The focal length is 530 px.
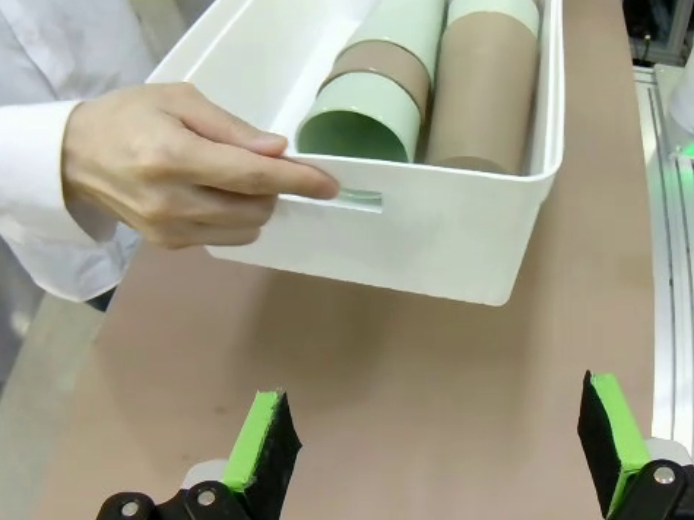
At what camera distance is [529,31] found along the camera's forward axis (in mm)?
366

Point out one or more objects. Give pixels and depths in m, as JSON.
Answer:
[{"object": "cups", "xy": [418, 69], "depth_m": 0.351}]

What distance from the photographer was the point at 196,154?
23.7 centimetres

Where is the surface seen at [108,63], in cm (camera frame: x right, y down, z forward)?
(-28.8, -23.2, 56.1)

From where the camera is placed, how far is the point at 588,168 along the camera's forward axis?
0.588 meters

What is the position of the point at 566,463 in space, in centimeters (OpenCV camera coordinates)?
(19.3, 18.3, 41.9)

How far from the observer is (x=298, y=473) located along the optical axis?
18.14 inches

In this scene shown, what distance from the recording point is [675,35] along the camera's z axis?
168.8cm

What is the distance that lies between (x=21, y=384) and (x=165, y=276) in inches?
56.45

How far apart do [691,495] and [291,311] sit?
1.595ft

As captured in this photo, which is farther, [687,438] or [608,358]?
[687,438]

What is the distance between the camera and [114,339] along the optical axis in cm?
57.1

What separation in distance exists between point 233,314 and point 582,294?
1.216 feet

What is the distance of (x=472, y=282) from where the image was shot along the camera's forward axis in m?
0.314

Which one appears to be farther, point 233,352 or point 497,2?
point 233,352

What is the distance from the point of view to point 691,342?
0.581 metres

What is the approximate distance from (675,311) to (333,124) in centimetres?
54.6

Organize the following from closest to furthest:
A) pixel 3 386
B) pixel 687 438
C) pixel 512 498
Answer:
pixel 512 498 < pixel 687 438 < pixel 3 386
